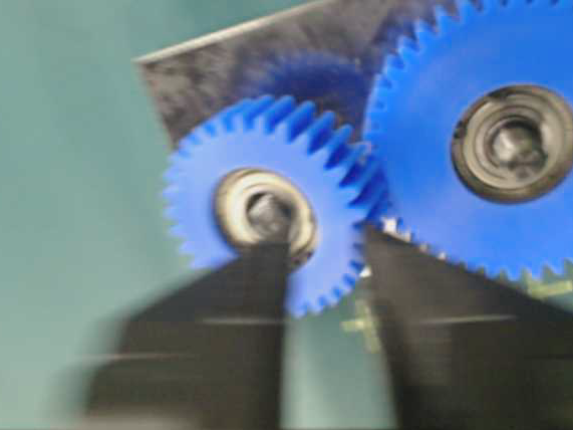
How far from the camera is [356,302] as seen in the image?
0.278 metres

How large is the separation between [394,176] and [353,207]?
0.068 feet

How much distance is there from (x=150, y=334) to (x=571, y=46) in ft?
0.420

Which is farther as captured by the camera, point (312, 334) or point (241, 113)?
point (312, 334)

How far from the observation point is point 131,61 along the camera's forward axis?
24.7 centimetres

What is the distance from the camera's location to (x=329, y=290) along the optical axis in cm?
18.8

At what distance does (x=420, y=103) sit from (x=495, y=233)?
4.4cm

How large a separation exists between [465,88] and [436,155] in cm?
2.0

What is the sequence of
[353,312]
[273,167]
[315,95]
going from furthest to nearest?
[353,312]
[315,95]
[273,167]

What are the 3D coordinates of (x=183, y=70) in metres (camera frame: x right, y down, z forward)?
(-0.036, -0.050, 0.225)

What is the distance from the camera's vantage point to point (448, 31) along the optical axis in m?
0.167

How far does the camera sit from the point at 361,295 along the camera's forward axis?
0.904 ft

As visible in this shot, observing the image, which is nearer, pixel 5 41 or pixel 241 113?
pixel 241 113

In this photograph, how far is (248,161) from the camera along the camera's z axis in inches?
6.91

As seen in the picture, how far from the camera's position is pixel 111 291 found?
0.293m

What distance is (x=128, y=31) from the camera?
0.242 metres

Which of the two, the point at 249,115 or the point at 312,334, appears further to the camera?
the point at 312,334

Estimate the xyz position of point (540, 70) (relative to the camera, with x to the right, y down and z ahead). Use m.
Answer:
(0.065, -0.037, 0.167)

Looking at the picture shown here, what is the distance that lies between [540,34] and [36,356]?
0.264 meters

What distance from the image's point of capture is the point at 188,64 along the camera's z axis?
22.4 cm

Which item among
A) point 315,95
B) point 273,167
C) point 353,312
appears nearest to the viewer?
point 273,167

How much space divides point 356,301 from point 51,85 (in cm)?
15.2

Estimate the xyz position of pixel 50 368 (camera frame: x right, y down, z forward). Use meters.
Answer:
(-0.115, 0.074, 0.317)
